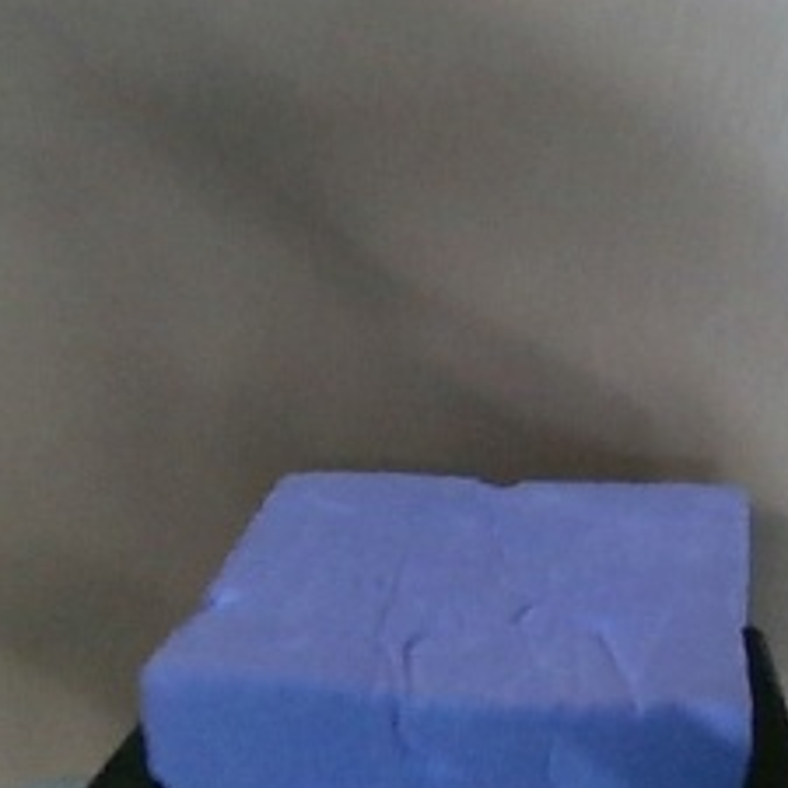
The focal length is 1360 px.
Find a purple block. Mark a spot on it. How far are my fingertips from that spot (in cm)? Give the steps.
Where the fingertips would meet: pixel (480, 688), depth ≈ 16.4 cm
Purple block: pixel (446, 716), depth ≈ 12.1 cm
Forward = object depth - fingertip depth = 12.1 - 16.4 = -4.3 cm
Right of the fingertips ≈ 0.0 cm
Down from the fingertips ≈ -1.3 cm
Distance = √(forward² + right² + down²) = √((-4.3)² + 0.0² + (-1.3)²) = 4.5 cm
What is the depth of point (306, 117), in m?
0.179
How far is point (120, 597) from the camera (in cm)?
18.9
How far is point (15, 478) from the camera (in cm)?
18.8
